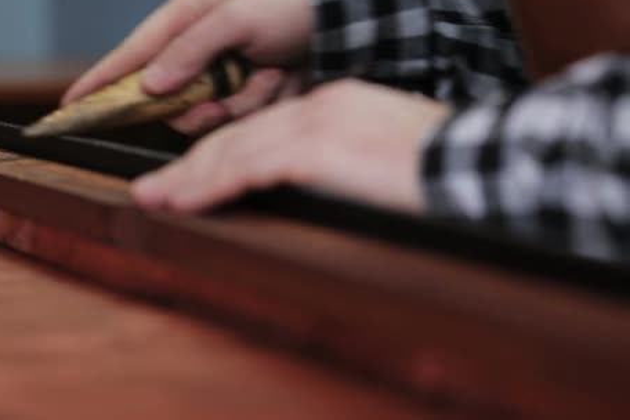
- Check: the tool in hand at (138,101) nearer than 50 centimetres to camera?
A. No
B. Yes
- A
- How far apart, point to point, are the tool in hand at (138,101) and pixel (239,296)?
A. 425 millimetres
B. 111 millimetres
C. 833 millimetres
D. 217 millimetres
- D
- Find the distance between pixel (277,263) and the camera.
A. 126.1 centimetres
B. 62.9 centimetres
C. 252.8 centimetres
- B
